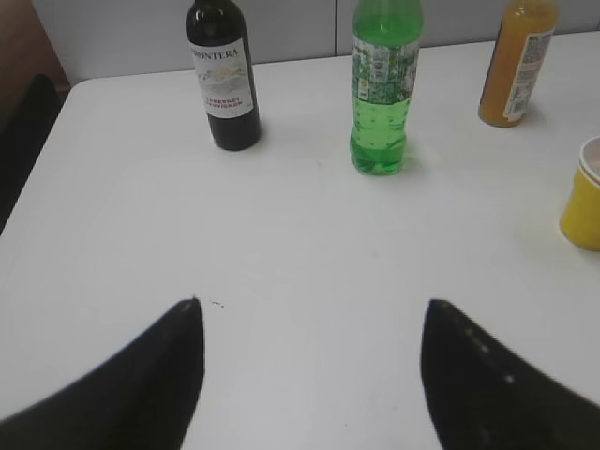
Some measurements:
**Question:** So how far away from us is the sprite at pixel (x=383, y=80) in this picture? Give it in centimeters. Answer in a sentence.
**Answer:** The sprite at pixel (x=383, y=80) sits 39.6 centimeters from the camera.

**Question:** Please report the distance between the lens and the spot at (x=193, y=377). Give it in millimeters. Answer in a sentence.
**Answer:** Along the camera's viewing axis, the spot at (x=193, y=377) is 110 millimeters out.

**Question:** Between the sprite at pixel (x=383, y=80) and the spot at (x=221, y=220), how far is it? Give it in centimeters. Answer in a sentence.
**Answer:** Going straight from the spot at (x=221, y=220) to the sprite at pixel (x=383, y=80) covers 19.9 centimeters.

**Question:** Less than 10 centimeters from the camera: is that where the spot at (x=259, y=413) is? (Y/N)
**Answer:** N

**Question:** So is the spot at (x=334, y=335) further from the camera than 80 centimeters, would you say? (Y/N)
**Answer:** N

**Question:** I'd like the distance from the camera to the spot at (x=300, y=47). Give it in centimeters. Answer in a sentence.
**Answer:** Looking through the camera, the spot at (x=300, y=47) is about 65.8 centimeters away.

